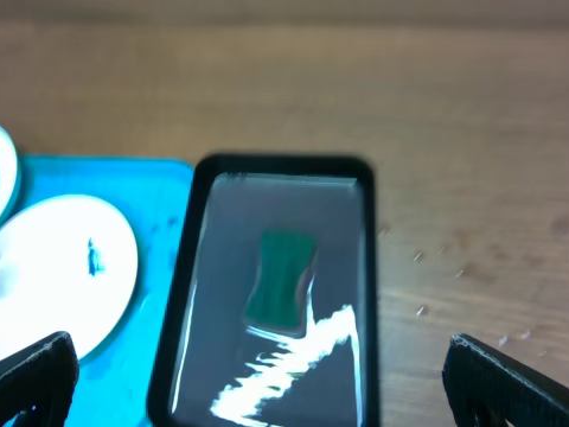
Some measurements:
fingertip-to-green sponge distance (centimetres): 27.3
